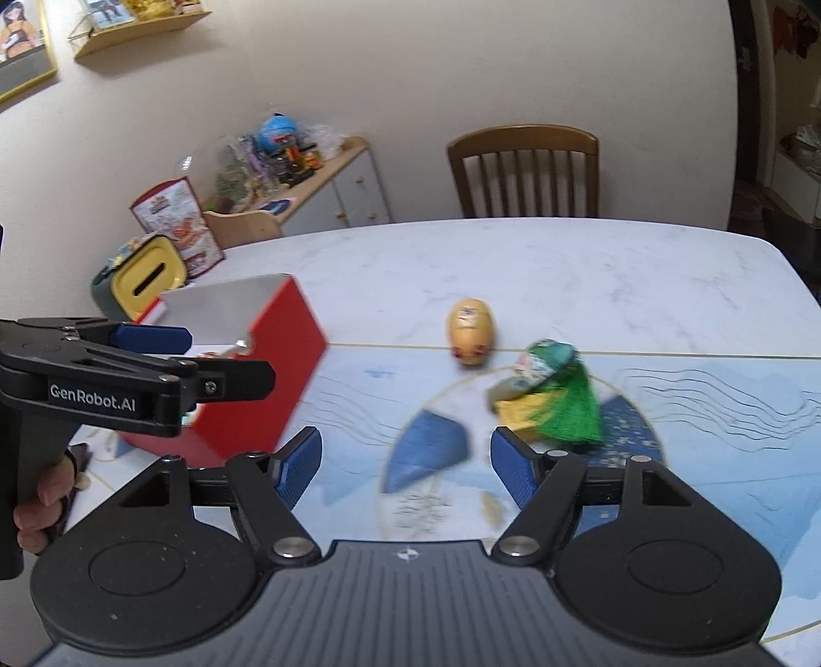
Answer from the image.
Does the yellow toy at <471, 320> span less than 3.6in in width? True or false?
=> true
To place the yellow toy at the red box at <252, 302>, which direction across the image would it travel, left or right?
=> left
